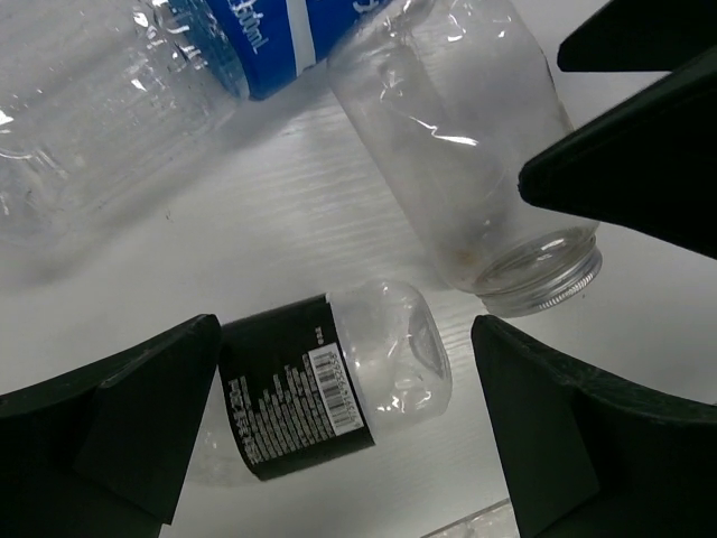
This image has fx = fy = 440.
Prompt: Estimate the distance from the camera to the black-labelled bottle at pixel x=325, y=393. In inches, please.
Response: 5.5 inches.

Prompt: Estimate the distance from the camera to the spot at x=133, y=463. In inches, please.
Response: 3.7 inches.

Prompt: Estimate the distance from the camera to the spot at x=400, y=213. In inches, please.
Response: 8.4 inches.

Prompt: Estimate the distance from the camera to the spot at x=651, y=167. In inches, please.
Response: 4.2 inches.

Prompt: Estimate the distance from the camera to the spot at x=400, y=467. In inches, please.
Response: 8.7 inches.

